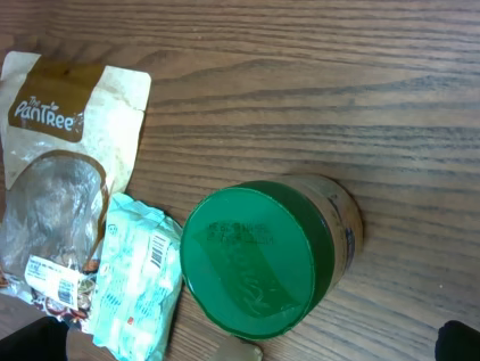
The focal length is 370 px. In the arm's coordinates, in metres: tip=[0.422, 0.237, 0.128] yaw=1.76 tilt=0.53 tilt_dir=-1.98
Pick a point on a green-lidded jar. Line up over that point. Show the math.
Green-lidded jar: pixel (272, 239)
Spot straight below the gripper: (323, 274)
Error right in the picture ≈ -0.020 m
Error up in the picture ≈ 0.013 m
Picture right, in the arm's axes = (cos(yaw), sin(yaw)) = (cos(1.76), sin(1.76)) = (-0.188, 0.982)
Picture up, in the arm's axes = (-sin(yaw), cos(yaw)) = (-0.982, -0.188)
Move = error right × picture right + error up × picture up = -0.020 × (-0.188, 0.982) + 0.013 × (-0.982, -0.188) = (-0.009, -0.022) m
New position = tip + move = (0.422, 0.237) + (-0.009, -0.022) = (0.413, 0.215) m
Length of the move = √((-0.009)² + (-0.022)²) = 0.024 m
Already lined up (within 0.02 m)? 0.024 ≥ 0.02, so no
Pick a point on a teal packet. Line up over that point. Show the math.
Teal packet: pixel (139, 277)
Spot straight below the gripper: (323, 274)
Error right in the picture ≈ -0.159 m
Error up in the picture ≈ -0.045 m
Picture right, in the arm's axes = (cos(yaw), sin(yaw)) = (cos(1.76), sin(1.76)) = (-0.188, 0.982)
Picture up, in the arm's axes = (-sin(yaw), cos(yaw)) = (-0.982, -0.188)
Move = error right × picture right + error up × picture up = -0.159 × (-0.188, 0.982) + (-0.045) × (-0.982, -0.188) = (0.074, -0.148) m
New position = tip + move = (0.422, 0.237) + (0.074, -0.148) = (0.496, 0.089) m
Length of the move = √(0.074² + (-0.148)²) = 0.165 m
Already lined up (within 0.02 m)? 0.165 ≥ 0.02, so no
